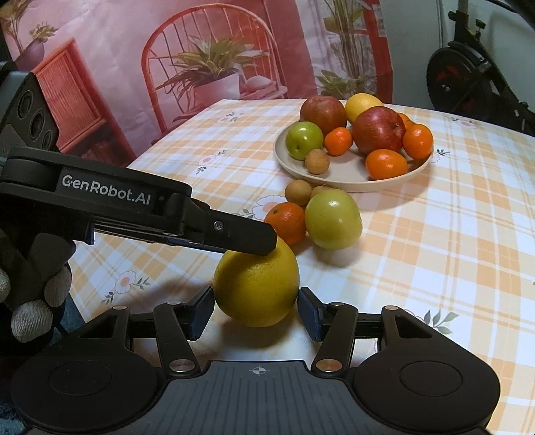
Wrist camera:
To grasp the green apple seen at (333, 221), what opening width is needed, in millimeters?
42

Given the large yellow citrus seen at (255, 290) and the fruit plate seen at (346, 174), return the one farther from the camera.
fruit plate

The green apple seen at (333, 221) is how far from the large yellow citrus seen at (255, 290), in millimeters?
83

